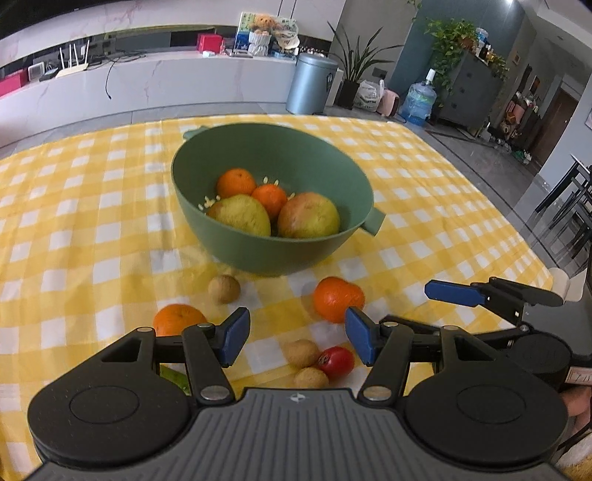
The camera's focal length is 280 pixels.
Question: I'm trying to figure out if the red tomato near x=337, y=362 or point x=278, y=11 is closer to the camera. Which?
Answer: The red tomato near x=337, y=362.

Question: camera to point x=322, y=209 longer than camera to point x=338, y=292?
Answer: Yes.

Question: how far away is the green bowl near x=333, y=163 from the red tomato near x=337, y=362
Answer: Around 8.7 inches.

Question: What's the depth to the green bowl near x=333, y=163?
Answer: Around 12.4 inches.

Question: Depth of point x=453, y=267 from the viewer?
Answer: Around 13.6 inches.

